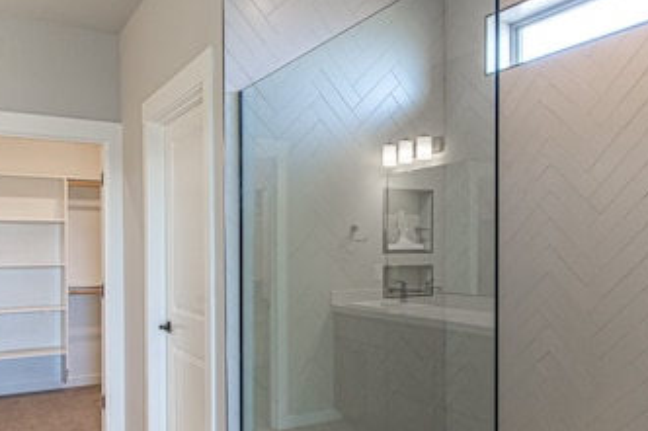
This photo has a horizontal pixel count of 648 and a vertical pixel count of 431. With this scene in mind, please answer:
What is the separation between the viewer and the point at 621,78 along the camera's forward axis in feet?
7.28

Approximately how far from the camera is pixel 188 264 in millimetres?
2864

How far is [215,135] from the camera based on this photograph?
7.82 ft

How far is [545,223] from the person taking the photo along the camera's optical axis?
2451mm

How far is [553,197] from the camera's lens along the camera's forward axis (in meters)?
2.43

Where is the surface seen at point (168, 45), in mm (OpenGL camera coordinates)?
(-811, 865, -2887)

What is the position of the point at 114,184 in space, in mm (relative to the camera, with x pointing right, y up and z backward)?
(-1412, 197, -3623)

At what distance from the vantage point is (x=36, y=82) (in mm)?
3462

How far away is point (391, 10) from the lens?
6.27ft

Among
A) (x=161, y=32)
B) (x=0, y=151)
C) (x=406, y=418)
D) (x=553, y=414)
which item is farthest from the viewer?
(x=0, y=151)

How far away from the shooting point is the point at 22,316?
5.14 metres

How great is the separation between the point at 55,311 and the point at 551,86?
4831 millimetres

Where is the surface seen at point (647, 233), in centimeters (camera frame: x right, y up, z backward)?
(119, -8, -209)

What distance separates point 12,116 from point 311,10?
2.05 metres

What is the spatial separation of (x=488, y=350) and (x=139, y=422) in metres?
2.56

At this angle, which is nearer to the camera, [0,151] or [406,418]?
[406,418]

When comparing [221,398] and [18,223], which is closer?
[221,398]

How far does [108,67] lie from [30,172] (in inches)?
80.4

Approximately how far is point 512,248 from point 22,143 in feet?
15.2

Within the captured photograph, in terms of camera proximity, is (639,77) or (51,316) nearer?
(639,77)

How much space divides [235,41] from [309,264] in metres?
0.97

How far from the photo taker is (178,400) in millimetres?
2925

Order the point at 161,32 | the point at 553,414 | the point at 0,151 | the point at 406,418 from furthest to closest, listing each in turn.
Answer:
1. the point at 0,151
2. the point at 161,32
3. the point at 553,414
4. the point at 406,418
